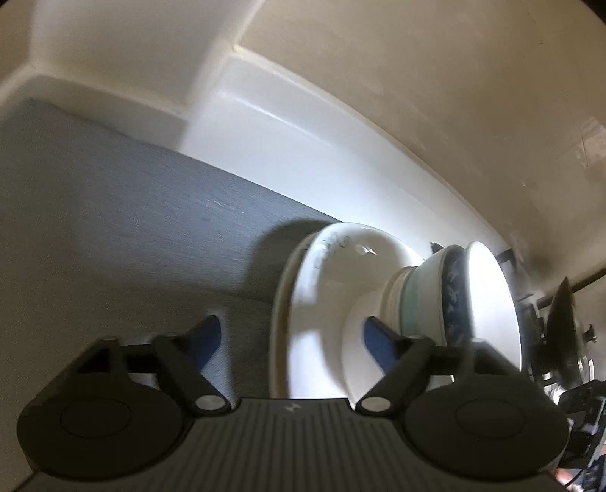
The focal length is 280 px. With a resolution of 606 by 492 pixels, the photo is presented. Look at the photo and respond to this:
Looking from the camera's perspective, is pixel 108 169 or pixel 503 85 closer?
pixel 108 169

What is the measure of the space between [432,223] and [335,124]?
0.214 meters

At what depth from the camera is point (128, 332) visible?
0.415 ft

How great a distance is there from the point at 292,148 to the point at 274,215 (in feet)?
0.329

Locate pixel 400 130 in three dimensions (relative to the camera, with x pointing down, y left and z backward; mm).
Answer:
(-169, -139, -337)

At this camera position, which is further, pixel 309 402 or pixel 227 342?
pixel 227 342

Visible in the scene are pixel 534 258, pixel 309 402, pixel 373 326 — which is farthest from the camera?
pixel 534 258

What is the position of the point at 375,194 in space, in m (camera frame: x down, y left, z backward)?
(-0.074, -0.094, -0.332)

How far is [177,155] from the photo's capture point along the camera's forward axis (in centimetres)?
19.1

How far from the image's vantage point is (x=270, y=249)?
0.681ft

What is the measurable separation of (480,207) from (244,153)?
1.492 feet

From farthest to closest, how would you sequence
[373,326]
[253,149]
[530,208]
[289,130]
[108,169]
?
[530,208]
[289,130]
[253,149]
[108,169]
[373,326]

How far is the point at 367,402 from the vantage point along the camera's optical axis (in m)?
0.061

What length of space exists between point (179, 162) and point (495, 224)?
594mm

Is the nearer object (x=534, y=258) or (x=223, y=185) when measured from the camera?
(x=223, y=185)

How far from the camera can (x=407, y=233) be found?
33.4cm

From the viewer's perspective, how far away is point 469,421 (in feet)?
0.155

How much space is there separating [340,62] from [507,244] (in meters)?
0.569

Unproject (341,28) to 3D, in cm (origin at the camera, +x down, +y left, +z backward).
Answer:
(-24.0, -4.5, -22.3)

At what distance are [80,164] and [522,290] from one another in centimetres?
86.1

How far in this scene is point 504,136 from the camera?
317 mm

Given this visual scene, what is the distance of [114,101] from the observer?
0.511 ft

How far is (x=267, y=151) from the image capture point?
0.834 ft
